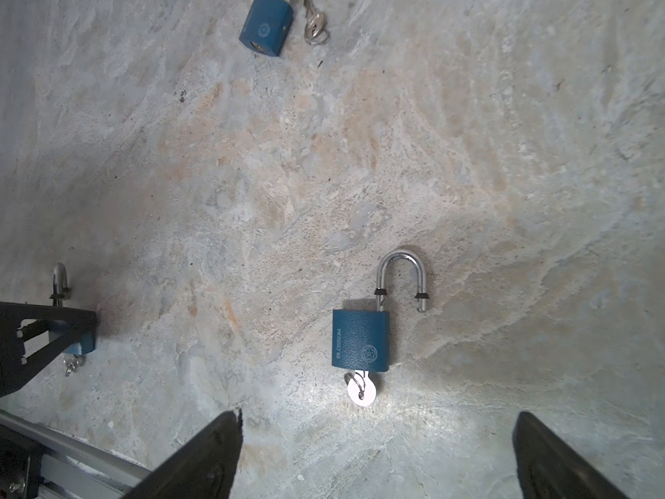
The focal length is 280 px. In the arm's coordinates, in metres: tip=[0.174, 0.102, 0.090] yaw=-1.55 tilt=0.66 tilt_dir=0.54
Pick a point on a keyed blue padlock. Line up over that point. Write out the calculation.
Keyed blue padlock: pixel (360, 339)
Where the gripper would land: (416, 369)
Gap right in the image ≈ -0.032 m
Gap up in the image ≈ 0.018 m
Image right, in the arm's axes = (cos(yaw), sin(yaw)) = (cos(-1.55), sin(-1.55)) = (0.021, -1.000)
Image up, in the arm's axes = (-sin(yaw), cos(yaw)) = (1.000, 0.021)
Move = gap right * image right + gap up * image up = -0.032 * (0.021, -1.000) + 0.018 * (1.000, 0.021) = (0.017, 0.032) m
Target = tip + move = (0.174, 0.102) + (0.017, 0.032) = (0.191, 0.134) m
Length of the move = sqrt(0.017^2 + 0.032^2) = 0.036 m
Lined up before the move (within 0.02 m)? 0.036 >= 0.02, so no
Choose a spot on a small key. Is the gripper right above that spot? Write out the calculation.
Small key: pixel (71, 365)
Where the gripper would land: (416, 369)
Gap right in the image ≈ -0.376 m
Gap up in the image ≈ -0.023 m
Image right, in the arm's axes = (cos(yaw), sin(yaw)) = (cos(-1.55), sin(-1.55)) = (0.021, -1.000)
Image up, in the arm's axes = (-sin(yaw), cos(yaw)) = (1.000, 0.021)
Move = gap right * image right + gap up * image up = -0.376 * (0.021, -1.000) + (-0.023) * (1.000, 0.021) = (-0.031, 0.376) m
Target = tip + move = (0.174, 0.102) + (-0.031, 0.376) = (0.143, 0.478) m
Length of the move = sqrt((-0.031)^2 + 0.376^2) = 0.377 m
Lined up (within 0.02 m)? 0.377 >= 0.02, so no
